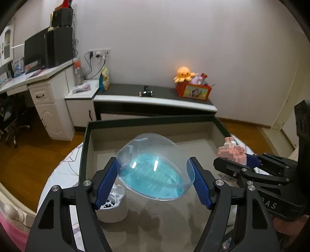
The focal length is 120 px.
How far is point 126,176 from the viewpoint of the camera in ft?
0.331

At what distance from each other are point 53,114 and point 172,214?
45.15 inches

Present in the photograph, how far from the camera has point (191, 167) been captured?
0.101 meters

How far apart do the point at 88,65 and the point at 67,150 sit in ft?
2.967

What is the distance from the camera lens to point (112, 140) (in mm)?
227

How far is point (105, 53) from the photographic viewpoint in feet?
3.173

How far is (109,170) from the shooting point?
0.297ft

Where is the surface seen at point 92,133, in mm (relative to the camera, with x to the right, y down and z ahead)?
(-110, 11, 202)

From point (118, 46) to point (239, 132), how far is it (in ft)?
6.594

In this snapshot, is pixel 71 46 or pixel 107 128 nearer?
pixel 107 128

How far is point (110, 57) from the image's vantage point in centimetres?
101.3

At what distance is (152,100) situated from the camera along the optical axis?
1.008 metres

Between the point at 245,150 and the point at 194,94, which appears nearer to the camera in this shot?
the point at 245,150

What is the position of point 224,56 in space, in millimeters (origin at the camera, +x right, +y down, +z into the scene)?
(834, -821, 1015)

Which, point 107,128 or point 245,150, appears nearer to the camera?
point 107,128

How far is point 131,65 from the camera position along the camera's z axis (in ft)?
3.593

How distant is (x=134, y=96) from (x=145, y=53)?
1.557 feet
